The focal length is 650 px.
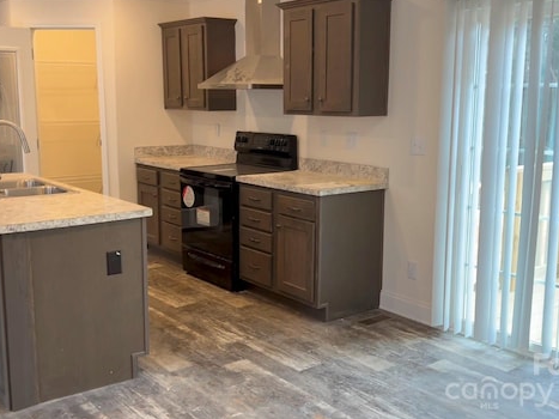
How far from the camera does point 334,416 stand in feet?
9.94

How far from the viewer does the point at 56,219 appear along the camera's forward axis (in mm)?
2994

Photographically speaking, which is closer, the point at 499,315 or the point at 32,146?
the point at 499,315

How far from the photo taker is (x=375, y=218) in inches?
176

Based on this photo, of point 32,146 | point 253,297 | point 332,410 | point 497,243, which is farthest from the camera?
point 32,146

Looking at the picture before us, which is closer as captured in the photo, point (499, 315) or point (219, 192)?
point (499, 315)

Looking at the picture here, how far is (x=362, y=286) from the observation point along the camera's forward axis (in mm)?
4486

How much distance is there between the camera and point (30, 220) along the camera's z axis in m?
2.94

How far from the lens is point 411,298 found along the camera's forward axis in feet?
14.4

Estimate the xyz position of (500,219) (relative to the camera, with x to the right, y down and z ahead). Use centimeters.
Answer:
(126, 6, 373)

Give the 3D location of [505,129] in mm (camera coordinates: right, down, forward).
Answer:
(1261, -444, 3641)

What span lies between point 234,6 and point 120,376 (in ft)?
11.8

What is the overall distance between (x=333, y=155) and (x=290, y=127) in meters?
0.56

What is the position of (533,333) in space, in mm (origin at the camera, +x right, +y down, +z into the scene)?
(1436, 701, 3699)

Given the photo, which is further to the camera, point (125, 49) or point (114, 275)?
point (125, 49)

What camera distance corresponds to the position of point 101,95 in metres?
6.12

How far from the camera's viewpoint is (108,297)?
10.7 feet

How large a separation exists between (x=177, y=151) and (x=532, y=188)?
3831 mm

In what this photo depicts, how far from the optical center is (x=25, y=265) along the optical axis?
9.76 ft

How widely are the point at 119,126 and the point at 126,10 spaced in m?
1.07

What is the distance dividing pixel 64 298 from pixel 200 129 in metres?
3.53

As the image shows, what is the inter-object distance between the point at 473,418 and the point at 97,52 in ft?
15.3

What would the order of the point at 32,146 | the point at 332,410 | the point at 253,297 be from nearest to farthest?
the point at 332,410 < the point at 253,297 < the point at 32,146
